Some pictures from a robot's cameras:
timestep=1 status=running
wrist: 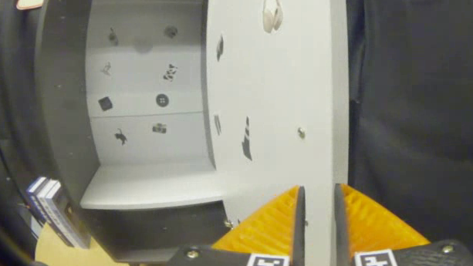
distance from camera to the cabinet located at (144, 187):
62.8 cm.
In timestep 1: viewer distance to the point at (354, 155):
132.8 cm.
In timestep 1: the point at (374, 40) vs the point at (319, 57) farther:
The point at (374, 40).
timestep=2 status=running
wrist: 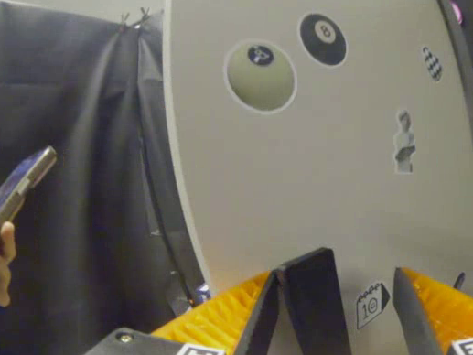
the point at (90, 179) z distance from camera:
98.7 cm.
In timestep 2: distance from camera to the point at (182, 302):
114.1 cm.
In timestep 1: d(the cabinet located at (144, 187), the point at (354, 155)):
114.4 cm.
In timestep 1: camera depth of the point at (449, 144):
76.9 cm.
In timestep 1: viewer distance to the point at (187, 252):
8.4 cm.
